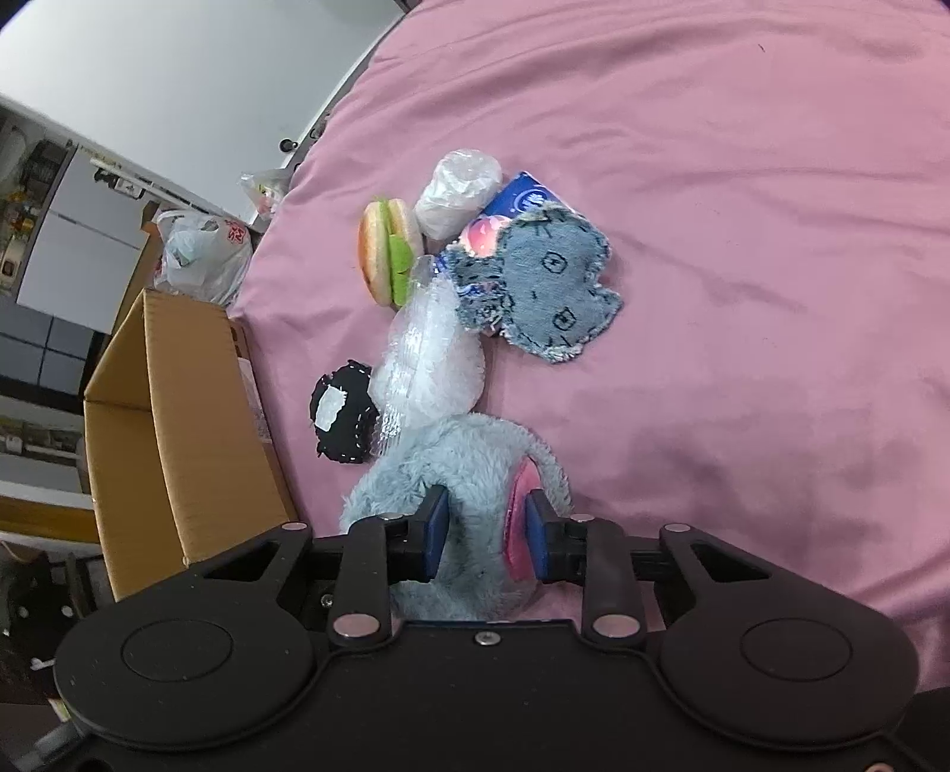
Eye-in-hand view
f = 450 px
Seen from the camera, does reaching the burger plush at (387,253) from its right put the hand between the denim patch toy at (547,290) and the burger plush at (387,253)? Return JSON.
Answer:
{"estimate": "yes"}
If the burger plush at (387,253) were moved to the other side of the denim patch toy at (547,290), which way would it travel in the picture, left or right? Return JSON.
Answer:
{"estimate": "right"}
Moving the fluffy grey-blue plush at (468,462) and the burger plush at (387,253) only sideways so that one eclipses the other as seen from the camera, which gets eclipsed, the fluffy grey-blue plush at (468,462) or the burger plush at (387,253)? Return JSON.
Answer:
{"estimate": "the burger plush"}
